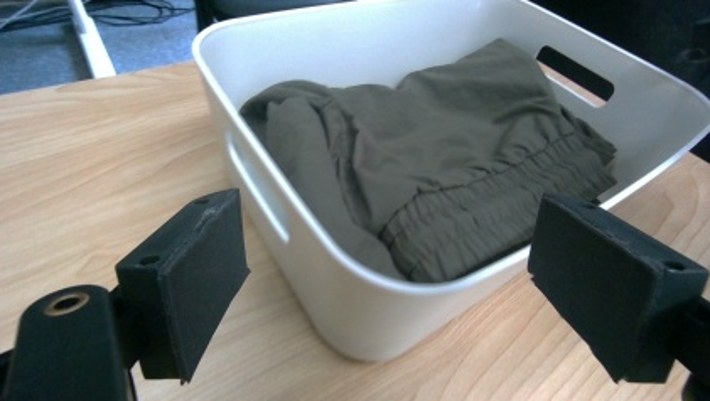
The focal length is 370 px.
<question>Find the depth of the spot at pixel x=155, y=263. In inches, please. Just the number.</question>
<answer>2.5</answer>
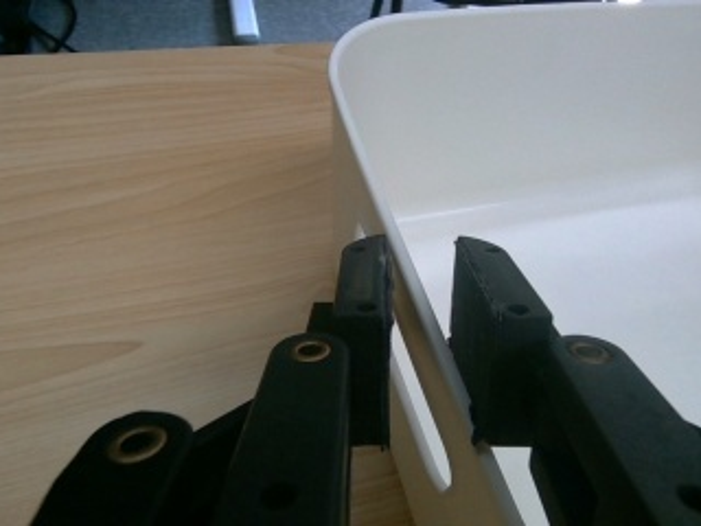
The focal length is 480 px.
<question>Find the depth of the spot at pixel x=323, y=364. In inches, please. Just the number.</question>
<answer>2.7</answer>
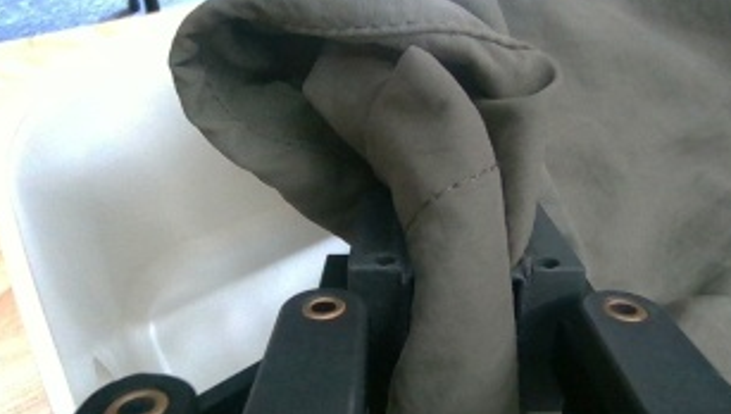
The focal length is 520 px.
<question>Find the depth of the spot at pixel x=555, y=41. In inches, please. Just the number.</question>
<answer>6.4</answer>
